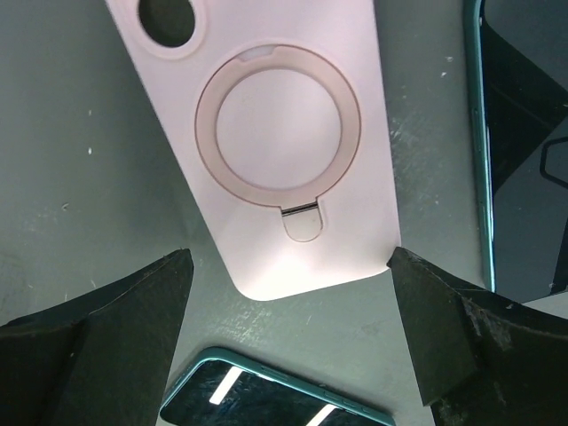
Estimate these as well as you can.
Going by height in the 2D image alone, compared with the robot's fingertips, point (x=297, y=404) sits lower.
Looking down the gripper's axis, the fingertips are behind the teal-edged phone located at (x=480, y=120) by 2.6 centimetres.
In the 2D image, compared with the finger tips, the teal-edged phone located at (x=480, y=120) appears higher.
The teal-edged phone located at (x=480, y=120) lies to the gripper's right.
